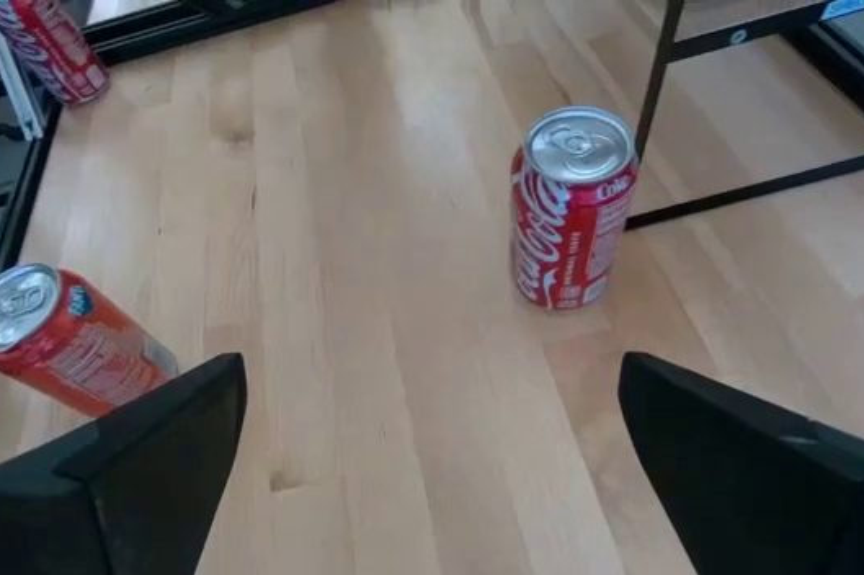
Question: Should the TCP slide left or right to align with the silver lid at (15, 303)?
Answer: left

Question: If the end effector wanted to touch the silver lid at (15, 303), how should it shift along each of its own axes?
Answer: Left: 8.4 inches; down: 1.9 inches; forward: 6.7 inches.

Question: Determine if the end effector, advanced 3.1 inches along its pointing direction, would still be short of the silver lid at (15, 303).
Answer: Yep.

